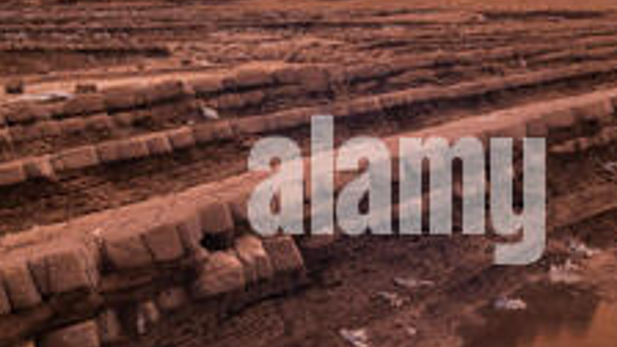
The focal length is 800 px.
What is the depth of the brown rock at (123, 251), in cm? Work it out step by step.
Edge pixels: (101, 252), (150, 253)
True size ≈ 24.5 cm
Size in pixels = √((150 − 101)² + (253 − 252)²) = 49 px
Depth = focal length × true size ÷ size in pixels = 800 × 24.5 ÷ 49 = 400.0 cm
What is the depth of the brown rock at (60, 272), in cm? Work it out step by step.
Edge pixels: (31, 269), (97, 257)
True size ≈ 31.1 cm
Size in pixels = √((97 − 31)² + (269 − 257)²) = 67 px
Depth = focal length × true size ÷ size in pixels = 800 × 31.1 ÷ 67 = 371.3 cm
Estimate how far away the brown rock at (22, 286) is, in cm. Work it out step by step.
Edge pixels: (14, 264), (28, 308)
True size ≈ 20.5 cm
Size in pixels = √((28 − 14)² + (308 − 264)²) = 46 px
Depth = focal length × true size ÷ size in pixels = 800 × 20.5 ÷ 46 = 356.5 cm
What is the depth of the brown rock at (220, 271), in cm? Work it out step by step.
Edge pixels: (194, 281), (246, 281)
True size ≈ 28.4 cm
Size in pixels = 246 − 194 = 52 px
Depth = focal length × true size ÷ size in pixels = 800 × 28.4 ÷ 52 = 436.9 cm
